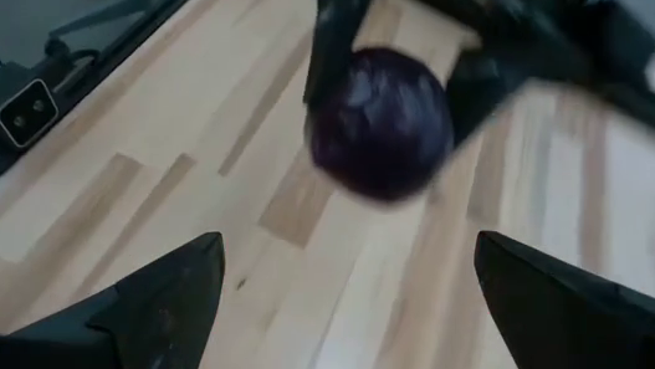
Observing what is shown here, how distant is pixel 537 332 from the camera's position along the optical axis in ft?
0.27

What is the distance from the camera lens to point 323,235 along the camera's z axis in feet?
1.16

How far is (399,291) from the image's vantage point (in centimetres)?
35.0

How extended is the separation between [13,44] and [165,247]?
1.39 m

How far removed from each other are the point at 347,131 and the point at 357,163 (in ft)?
0.04

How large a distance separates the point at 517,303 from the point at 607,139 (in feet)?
1.96

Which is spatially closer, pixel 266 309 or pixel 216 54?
pixel 266 309

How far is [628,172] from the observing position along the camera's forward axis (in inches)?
21.50

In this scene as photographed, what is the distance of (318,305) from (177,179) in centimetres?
15.6

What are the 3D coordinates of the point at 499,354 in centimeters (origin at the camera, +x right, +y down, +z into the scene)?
(14.7, 14.6, 35.0)

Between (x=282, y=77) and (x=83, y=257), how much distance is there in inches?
10.42

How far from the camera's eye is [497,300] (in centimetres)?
9.7

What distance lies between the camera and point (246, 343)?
0.29 meters

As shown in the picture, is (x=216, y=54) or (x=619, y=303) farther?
(x=216, y=54)

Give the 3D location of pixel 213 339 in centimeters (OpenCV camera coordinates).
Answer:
(-8.2, 11.2, 28.7)

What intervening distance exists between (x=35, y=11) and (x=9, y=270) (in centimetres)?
147.0

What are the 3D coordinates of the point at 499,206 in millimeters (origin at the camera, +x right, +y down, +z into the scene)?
(184, 24, 443)

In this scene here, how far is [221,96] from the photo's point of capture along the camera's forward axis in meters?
0.40

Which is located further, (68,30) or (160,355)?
(68,30)

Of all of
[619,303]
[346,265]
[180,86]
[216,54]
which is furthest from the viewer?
[216,54]

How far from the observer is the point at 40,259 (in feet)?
0.91

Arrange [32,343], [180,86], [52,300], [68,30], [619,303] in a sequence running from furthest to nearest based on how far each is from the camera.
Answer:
[68,30] > [180,86] > [52,300] > [619,303] > [32,343]

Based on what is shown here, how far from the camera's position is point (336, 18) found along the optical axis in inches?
6.11
